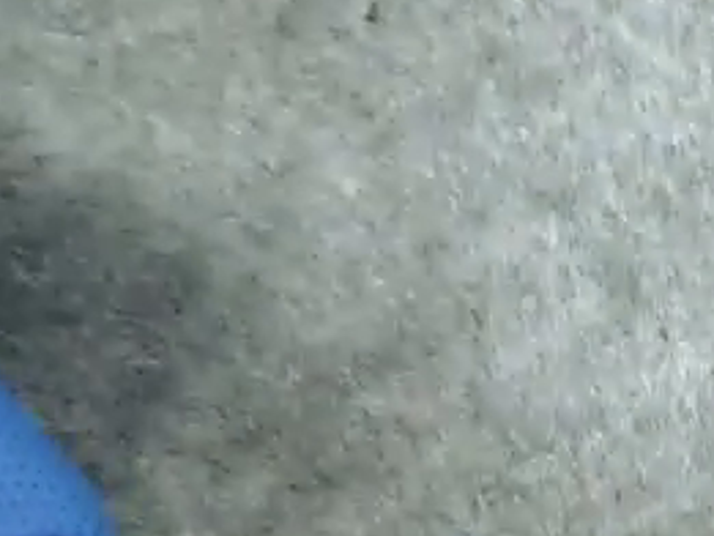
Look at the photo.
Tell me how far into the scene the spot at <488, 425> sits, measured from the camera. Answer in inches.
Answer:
9.6
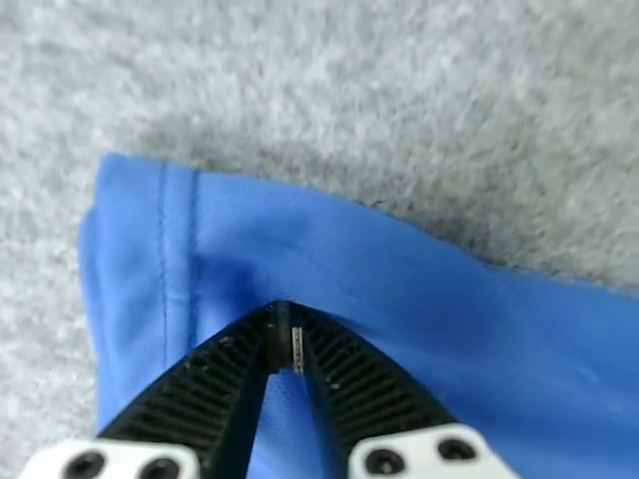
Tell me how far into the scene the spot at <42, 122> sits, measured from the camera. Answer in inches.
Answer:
3.7
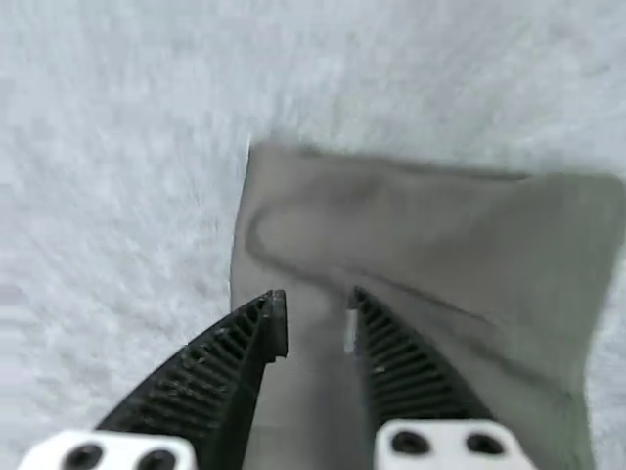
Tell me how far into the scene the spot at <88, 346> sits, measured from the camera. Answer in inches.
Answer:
7.8
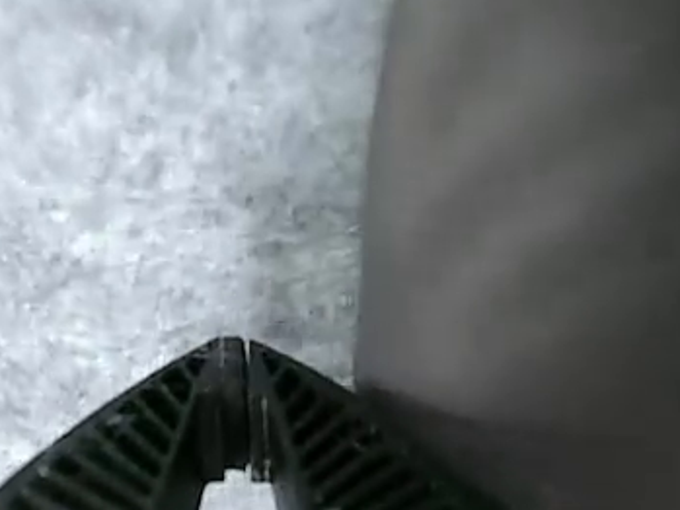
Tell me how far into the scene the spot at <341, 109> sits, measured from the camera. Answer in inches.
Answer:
4.3
